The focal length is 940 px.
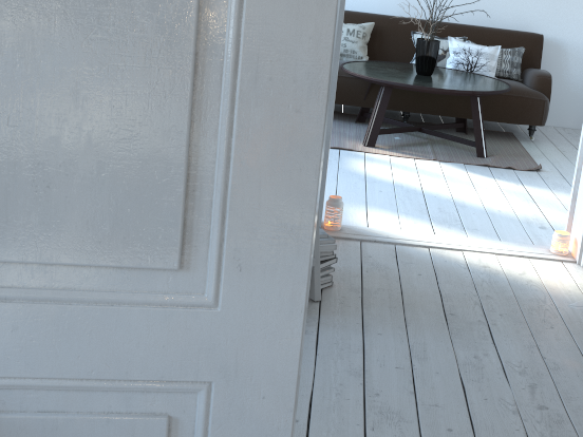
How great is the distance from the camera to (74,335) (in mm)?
1349

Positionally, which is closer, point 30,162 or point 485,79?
point 30,162

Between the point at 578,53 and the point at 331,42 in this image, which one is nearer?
the point at 331,42

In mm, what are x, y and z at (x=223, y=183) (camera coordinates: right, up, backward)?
(-93, 49, -1304)

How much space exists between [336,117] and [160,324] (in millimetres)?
6346

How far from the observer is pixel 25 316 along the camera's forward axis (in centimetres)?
133

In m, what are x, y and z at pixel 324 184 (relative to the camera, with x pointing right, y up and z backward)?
(0.16, 0.16, -4.43)

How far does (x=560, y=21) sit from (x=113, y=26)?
7461mm

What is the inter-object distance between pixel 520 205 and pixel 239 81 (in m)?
4.51

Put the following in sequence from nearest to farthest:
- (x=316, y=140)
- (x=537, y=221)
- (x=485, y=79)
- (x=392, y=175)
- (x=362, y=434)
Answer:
(x=316, y=140) → (x=362, y=434) → (x=537, y=221) → (x=392, y=175) → (x=485, y=79)

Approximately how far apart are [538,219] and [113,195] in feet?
14.1

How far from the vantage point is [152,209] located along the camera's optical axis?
1.30 m

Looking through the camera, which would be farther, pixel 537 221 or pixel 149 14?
pixel 537 221

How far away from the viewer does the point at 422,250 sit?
4534 millimetres

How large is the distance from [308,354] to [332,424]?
49cm

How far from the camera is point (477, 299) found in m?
3.97

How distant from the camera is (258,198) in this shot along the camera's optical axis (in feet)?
4.31

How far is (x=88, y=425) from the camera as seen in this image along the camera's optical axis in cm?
139

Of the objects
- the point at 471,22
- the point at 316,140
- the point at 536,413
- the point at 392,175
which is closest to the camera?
the point at 316,140

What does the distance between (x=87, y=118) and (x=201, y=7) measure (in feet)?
0.69

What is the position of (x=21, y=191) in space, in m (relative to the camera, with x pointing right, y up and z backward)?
(-0.35, 0.04, -1.28)

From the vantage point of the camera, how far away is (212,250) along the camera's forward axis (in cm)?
133

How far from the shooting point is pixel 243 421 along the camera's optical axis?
4.64 feet
